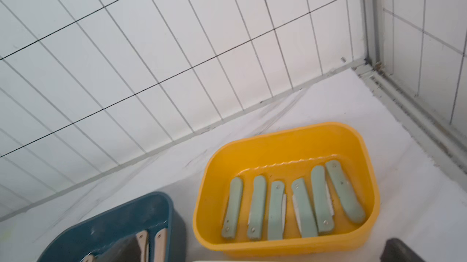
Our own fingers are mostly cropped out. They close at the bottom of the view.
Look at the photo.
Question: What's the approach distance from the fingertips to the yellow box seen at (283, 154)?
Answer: 0.279 meters

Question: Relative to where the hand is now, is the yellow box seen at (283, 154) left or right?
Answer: right

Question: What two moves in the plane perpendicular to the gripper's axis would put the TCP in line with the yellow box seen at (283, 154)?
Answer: 0.036 meters to the right and 0.159 meters down

